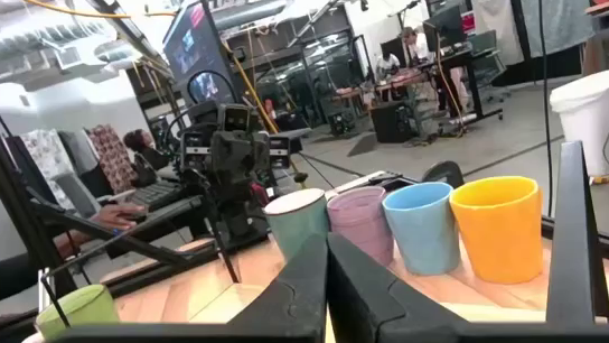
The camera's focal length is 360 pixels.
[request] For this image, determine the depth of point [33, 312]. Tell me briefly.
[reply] Estimated at 0.73 metres.
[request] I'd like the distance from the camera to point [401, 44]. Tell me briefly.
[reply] Roughly 4.88 metres.
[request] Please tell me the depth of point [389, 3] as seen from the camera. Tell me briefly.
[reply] Roughly 5.23 metres.
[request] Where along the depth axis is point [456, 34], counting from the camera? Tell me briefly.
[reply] Looks like 4.36 metres.
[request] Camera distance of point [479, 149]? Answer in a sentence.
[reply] The camera is 3.57 metres from point [479, 149].
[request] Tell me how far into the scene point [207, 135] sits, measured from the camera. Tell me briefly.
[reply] 0.58 metres from the camera.
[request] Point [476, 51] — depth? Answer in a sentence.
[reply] It's 4.51 metres away.
